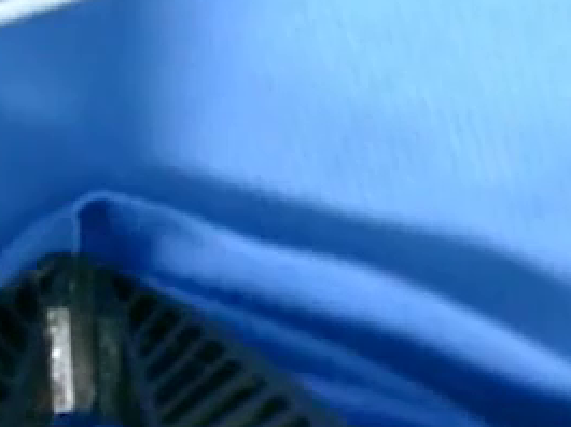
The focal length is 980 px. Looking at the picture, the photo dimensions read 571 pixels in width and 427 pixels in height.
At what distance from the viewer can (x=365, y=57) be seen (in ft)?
0.42

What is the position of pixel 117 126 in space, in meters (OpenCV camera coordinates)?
(-0.022, -0.011, 0.127)

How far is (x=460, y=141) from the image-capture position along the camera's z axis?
0.436 ft

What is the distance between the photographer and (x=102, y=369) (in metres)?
0.12

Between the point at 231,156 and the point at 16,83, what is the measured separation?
1.19 inches

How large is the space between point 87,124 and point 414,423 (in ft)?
0.20

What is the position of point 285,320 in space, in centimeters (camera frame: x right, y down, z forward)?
(0.0, 1.5, 13.8)

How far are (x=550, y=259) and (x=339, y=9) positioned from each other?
4.5cm

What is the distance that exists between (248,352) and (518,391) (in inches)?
2.07

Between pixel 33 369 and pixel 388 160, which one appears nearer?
pixel 33 369

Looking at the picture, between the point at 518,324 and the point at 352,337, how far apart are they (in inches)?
0.89

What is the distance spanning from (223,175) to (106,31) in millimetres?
25

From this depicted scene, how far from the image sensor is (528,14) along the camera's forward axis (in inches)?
4.99

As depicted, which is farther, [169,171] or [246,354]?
[169,171]

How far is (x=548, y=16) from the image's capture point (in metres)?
0.13

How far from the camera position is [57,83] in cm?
12.4

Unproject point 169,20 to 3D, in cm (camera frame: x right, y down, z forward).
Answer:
(-1.5, -2.4, 12.2)

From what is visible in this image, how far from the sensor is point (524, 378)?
14.5cm

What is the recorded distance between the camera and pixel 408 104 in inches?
5.13

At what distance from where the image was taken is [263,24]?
124mm

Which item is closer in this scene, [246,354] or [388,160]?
[246,354]
